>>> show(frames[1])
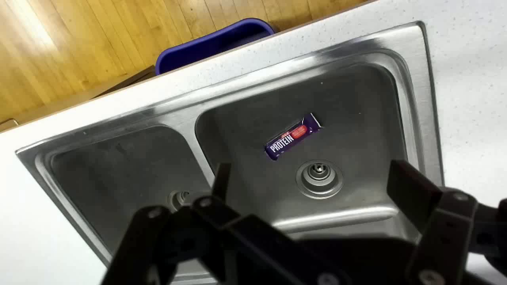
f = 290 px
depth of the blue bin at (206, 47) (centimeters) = 84.3
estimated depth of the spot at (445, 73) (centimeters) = 42.5
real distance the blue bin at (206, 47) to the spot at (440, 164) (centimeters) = 65.7
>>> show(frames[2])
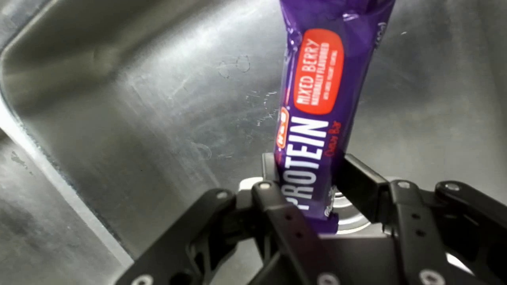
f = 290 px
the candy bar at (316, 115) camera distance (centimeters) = 13.1
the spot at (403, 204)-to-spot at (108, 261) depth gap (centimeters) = 47.4
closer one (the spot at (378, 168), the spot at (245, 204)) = spot at (245, 204)
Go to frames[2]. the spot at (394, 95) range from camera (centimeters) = 27.1
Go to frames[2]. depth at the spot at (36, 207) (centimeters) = 54.3
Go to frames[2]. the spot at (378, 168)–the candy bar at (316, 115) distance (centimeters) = 21.5
